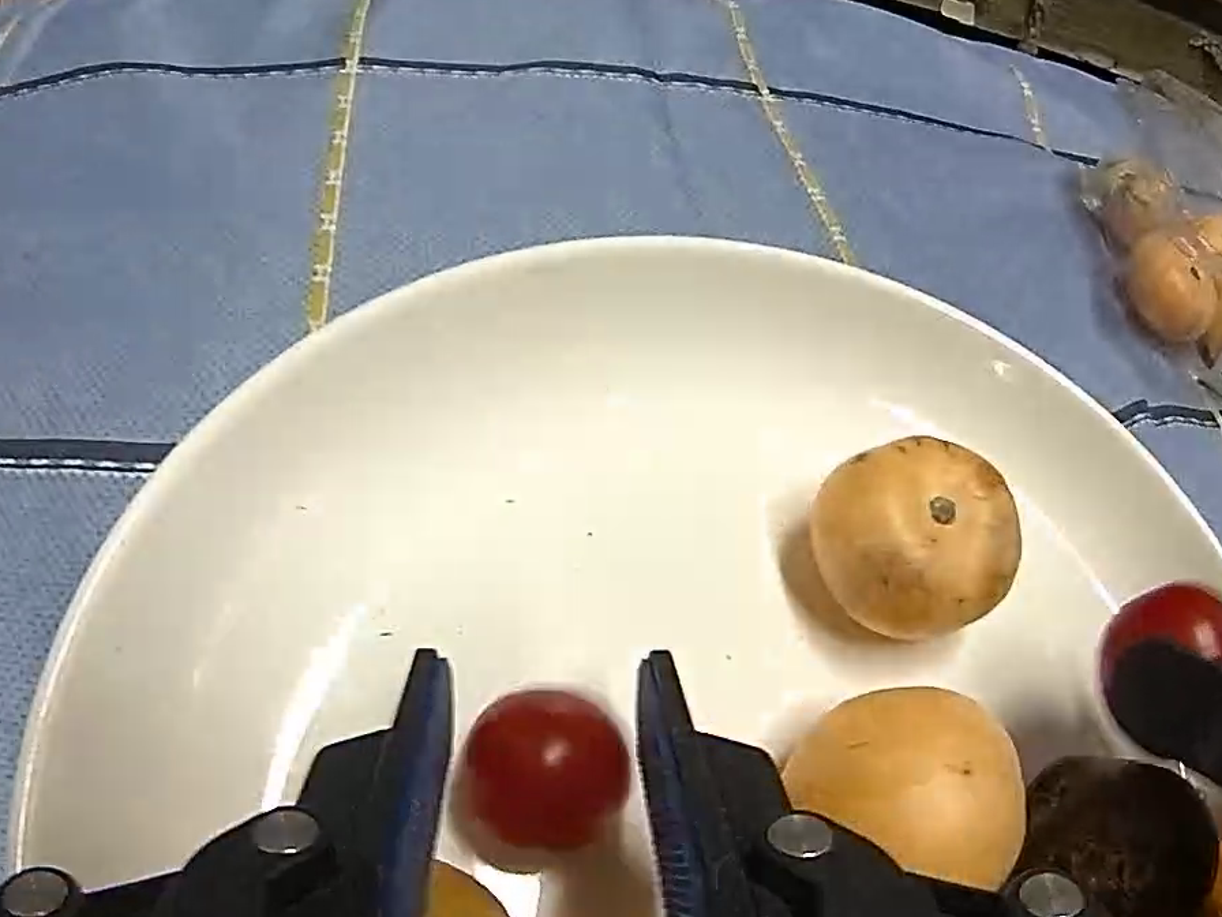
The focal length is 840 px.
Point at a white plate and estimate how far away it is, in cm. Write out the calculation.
Position in the image: (544, 466)
Opposite edges: (571, 243), (627, 721)
Apparent size = √((627 - 571)² + (721 - 243)²) = 481 px
Actual size ≈ 9.9 cm
Distance = focal length · actual size / apparent size = 840 · 9.9 / 481 = 17.3 cm
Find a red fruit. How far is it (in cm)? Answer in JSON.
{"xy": [544, 756], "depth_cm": 12.0}
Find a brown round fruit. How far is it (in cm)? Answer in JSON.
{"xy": [917, 521], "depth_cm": 14.7}
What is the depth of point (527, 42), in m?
0.293
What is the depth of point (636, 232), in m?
0.241
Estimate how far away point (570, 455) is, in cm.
17.5
